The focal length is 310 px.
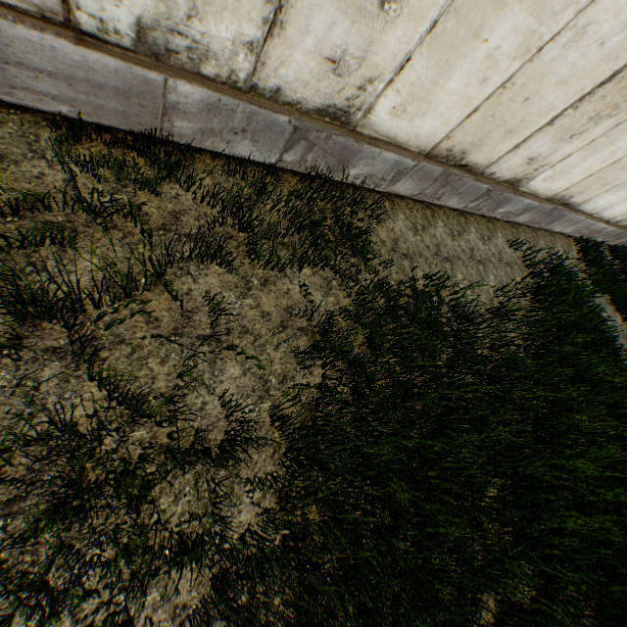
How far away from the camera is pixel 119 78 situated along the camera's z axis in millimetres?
2396

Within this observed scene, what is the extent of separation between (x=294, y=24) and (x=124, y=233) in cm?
211

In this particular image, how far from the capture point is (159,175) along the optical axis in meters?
2.75

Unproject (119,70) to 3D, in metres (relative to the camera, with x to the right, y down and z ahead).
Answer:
(-1.45, -1.82, 2.34)

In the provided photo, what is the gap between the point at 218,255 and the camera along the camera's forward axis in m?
2.86

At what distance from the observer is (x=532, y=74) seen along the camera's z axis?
10.6ft

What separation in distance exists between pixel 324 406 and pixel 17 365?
2.34 metres

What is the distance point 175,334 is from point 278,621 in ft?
7.55

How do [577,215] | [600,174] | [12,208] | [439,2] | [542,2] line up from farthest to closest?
1. [577,215]
2. [600,174]
3. [542,2]
4. [439,2]
5. [12,208]

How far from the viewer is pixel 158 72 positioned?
2410 millimetres

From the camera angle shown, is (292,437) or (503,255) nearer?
(292,437)

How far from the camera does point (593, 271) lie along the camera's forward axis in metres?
8.30

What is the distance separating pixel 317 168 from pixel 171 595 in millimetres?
4109

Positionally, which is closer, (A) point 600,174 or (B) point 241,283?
(B) point 241,283

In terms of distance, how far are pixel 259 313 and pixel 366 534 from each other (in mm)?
2267

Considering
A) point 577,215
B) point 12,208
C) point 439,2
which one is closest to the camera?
point 12,208

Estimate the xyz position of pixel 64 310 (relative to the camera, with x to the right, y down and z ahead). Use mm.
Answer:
(-1650, -23, 2074)

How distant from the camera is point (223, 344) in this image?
2.79m

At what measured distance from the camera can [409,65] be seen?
2.84 metres

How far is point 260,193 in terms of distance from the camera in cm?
352

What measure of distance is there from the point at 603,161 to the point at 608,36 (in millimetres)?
2961

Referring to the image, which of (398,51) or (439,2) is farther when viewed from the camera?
(398,51)

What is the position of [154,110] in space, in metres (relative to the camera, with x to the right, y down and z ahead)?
(-1.36, -1.74, 2.69)
